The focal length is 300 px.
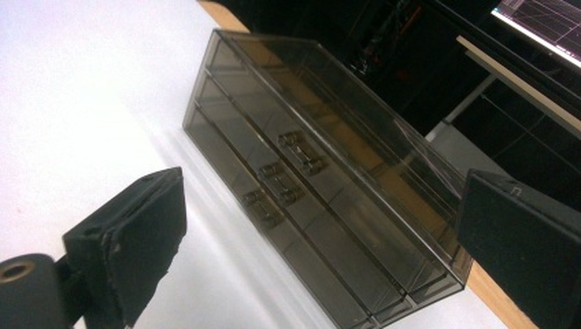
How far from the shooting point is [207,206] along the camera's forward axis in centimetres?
23.9

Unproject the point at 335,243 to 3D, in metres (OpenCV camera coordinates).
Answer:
(0.031, 0.054, 0.203)

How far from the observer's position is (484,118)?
1.52 m

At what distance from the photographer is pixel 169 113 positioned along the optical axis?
0.952 feet

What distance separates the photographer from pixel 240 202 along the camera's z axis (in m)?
0.25

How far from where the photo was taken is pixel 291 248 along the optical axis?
0.23 m

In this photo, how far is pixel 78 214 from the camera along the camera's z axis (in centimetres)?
19.1

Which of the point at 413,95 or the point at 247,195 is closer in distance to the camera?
the point at 247,195

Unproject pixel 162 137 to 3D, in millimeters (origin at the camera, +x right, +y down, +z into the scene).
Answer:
(-114, -24, 266)

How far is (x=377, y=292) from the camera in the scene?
19.1 centimetres

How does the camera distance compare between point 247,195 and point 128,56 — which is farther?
point 128,56

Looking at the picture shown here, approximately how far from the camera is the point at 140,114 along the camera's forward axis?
0.27m

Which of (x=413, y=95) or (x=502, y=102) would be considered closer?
(x=502, y=102)

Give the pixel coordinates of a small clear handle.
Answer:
(302, 154)

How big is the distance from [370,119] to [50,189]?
10.46 inches

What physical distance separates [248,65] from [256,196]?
0.331 feet

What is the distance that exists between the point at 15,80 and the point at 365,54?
1983 millimetres

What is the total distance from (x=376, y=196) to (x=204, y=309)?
0.420 ft
